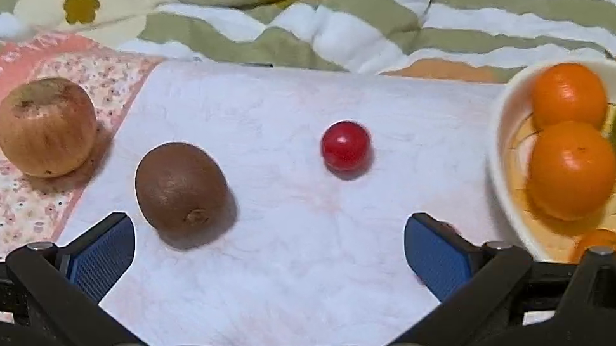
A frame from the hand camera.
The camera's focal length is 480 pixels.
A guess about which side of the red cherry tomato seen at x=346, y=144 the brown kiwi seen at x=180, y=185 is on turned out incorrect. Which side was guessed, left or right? right
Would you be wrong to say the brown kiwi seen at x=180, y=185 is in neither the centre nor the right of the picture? no
